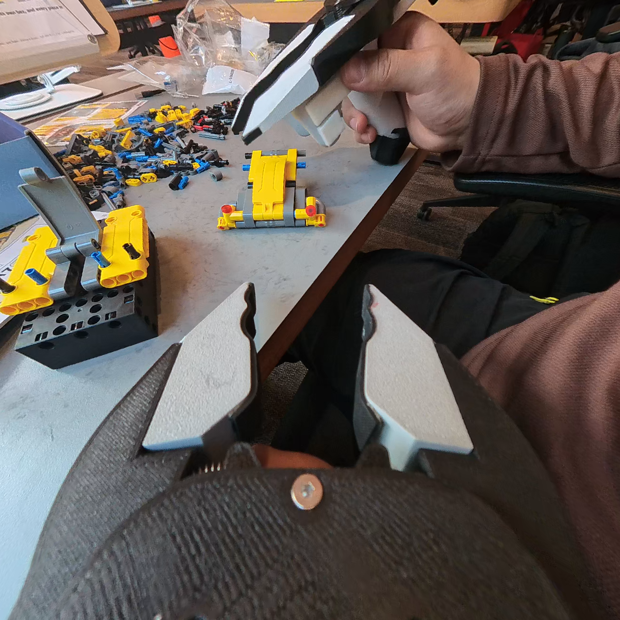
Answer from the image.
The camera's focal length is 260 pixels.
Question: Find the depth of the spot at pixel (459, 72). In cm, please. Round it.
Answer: Maybe 20 cm.

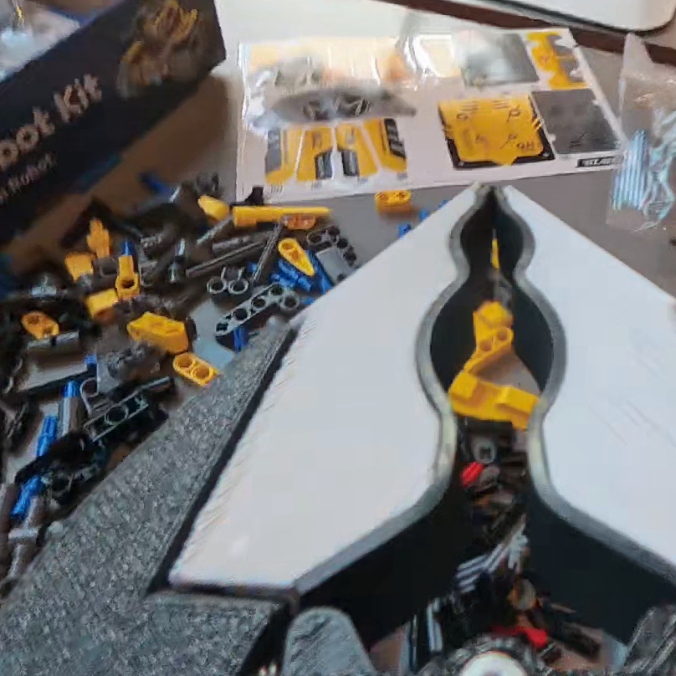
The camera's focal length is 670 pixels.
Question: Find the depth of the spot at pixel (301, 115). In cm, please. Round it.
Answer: Maybe 34 cm.

